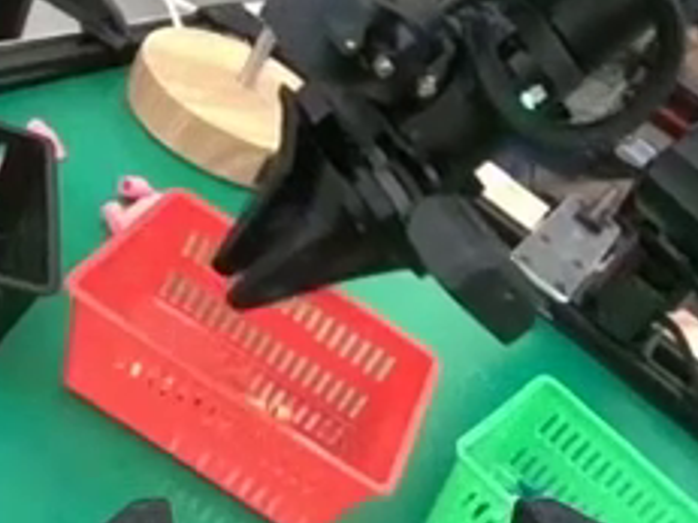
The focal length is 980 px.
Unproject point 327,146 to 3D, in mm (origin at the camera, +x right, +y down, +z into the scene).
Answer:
(-10, -44, 392)

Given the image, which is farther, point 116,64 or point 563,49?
point 116,64

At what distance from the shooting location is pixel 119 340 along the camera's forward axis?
37.6 cm

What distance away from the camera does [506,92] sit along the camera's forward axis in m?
0.345

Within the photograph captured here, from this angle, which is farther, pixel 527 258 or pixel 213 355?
pixel 527 258

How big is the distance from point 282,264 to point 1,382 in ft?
0.410

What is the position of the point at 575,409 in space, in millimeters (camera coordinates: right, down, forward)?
(114, 76, 506)

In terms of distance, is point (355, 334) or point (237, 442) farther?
point (355, 334)

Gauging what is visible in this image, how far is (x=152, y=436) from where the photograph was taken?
1.317 ft

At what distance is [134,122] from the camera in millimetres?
598

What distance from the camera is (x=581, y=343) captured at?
677mm

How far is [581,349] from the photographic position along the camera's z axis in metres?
0.675

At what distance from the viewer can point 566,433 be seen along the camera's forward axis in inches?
20.05

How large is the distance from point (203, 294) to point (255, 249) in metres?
0.077

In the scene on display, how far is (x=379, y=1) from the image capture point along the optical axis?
0.329m

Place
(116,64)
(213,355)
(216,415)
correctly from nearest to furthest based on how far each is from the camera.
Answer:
(216,415), (213,355), (116,64)

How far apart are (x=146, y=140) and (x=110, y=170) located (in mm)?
51

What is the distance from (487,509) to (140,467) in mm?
152

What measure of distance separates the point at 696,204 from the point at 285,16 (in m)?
0.361

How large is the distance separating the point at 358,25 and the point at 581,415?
262 millimetres

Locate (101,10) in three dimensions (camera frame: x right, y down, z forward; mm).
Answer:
(-156, -155, 621)

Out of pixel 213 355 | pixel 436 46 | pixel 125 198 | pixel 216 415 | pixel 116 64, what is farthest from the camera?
pixel 116 64

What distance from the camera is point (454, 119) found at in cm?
35.7
